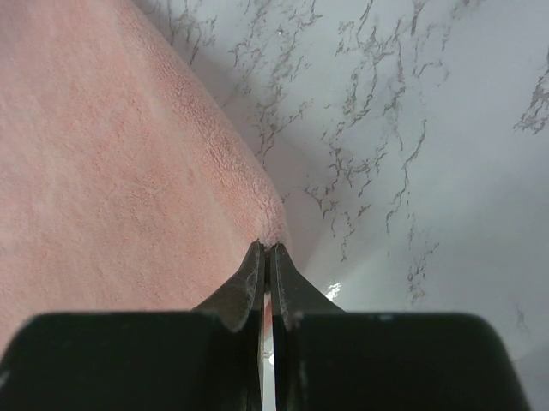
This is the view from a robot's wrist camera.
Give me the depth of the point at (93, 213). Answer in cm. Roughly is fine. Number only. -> 26
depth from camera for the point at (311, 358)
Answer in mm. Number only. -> 33
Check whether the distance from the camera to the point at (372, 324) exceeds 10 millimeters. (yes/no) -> Yes.
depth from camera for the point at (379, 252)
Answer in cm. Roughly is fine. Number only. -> 21
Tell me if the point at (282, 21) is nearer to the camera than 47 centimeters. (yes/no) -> Yes.
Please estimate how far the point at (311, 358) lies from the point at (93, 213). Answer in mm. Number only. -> 267
